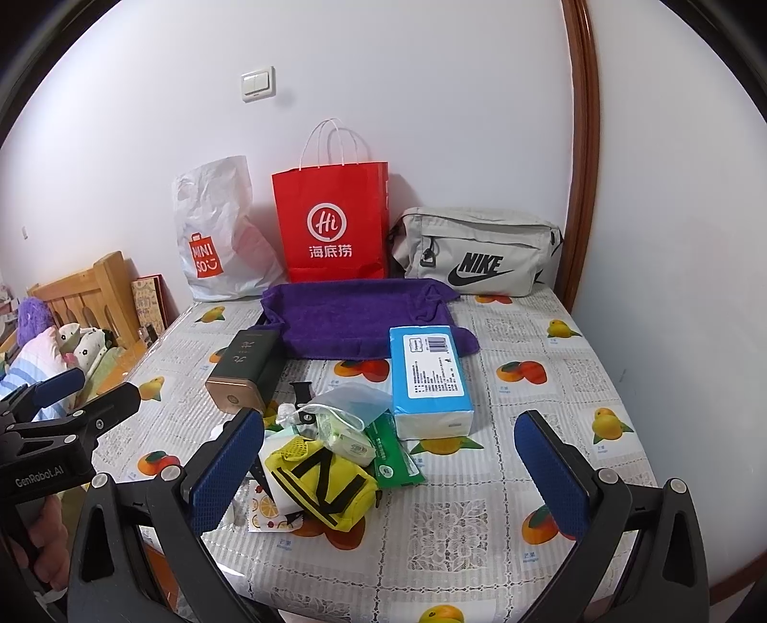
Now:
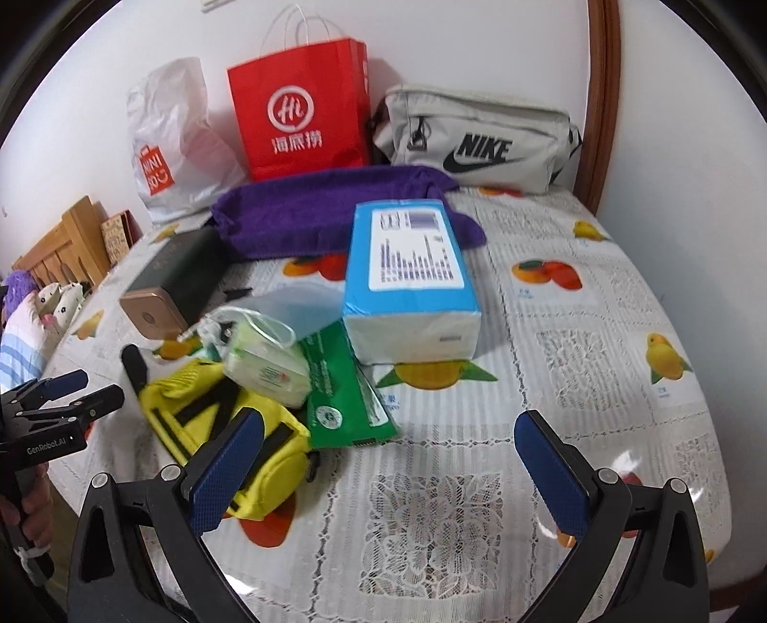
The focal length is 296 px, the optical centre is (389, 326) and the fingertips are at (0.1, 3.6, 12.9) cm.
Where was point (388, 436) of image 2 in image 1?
[419, 481]
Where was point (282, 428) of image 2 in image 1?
[358, 478]
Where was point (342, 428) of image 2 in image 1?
[393, 477]
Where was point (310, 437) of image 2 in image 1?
[377, 482]
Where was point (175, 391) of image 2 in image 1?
[292, 457]
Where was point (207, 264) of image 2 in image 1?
[274, 361]
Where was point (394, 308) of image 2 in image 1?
[423, 410]
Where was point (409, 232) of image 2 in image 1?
[429, 355]
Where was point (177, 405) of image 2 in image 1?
[293, 465]
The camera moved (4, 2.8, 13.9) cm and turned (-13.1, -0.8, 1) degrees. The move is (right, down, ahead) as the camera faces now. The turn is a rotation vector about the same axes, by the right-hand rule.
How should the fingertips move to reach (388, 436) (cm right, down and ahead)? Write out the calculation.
Same point in image 1: (419, 481)
Lens distortion: too large to triangulate
Depth ~ 17.8 cm
Right of the camera ~ -0.1 cm
Down from the camera ~ 7.0 cm
Offset = (right, down, depth) - fingertips = (-0.1, 7.0, 17.8) - (0.1, 3.6, 12.9) = (-0.2, 3.4, 4.9) cm
Between the fingers? no
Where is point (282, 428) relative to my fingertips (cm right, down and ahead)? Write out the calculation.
Same point in image 1: (358, 478)
Lens distortion: too large to triangulate
Depth ~ 16.1 cm
Right of the camera ~ -6.4 cm
Down from the camera ~ 6.1 cm
Offset = (right, down, depth) - fingertips = (-6.4, 6.1, 16.1) - (0.1, 3.6, 12.9) = (-6.5, 2.5, 3.2) cm
Between the fingers? no
